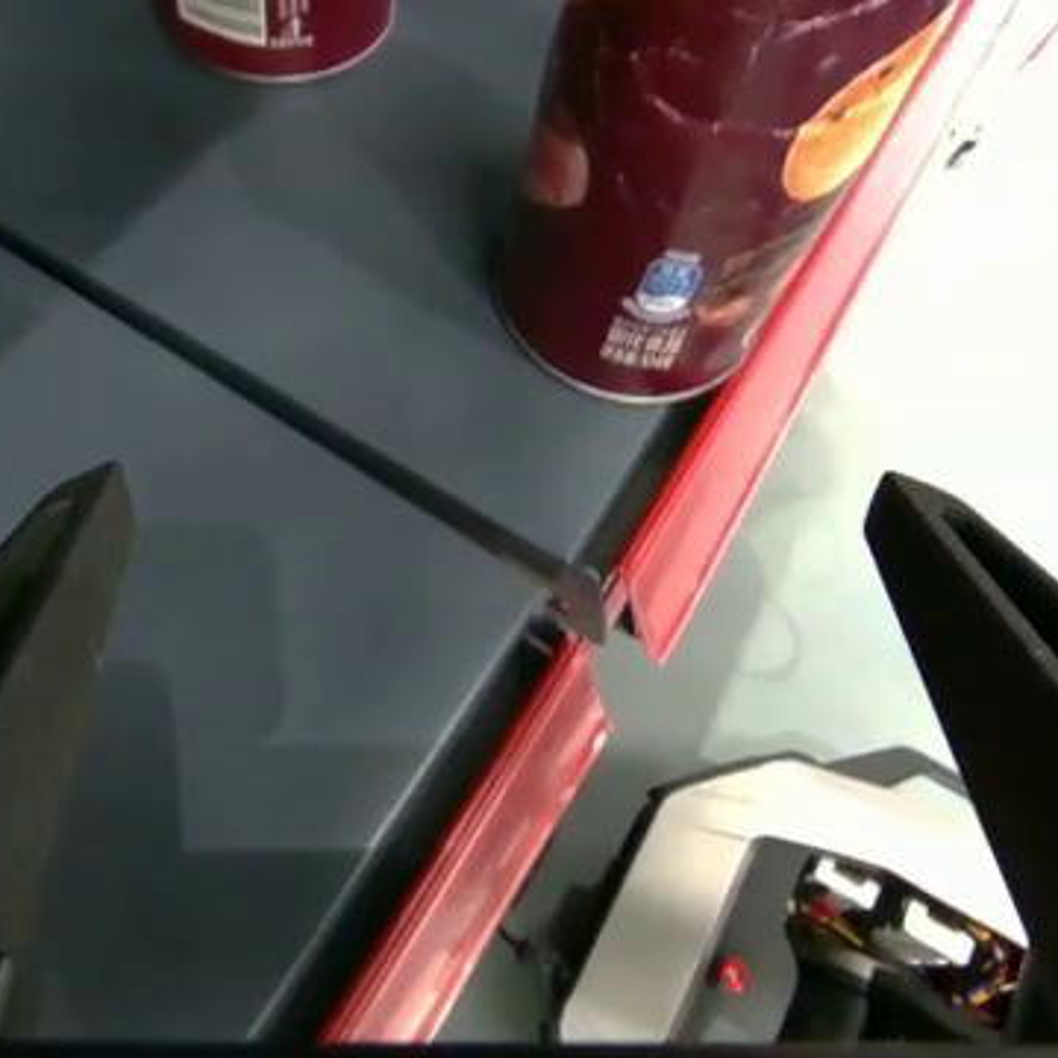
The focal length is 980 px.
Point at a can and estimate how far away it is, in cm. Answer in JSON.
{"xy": [718, 101], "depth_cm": 16.0}
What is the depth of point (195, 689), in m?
0.20
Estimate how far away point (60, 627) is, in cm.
10.1
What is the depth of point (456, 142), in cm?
26.1
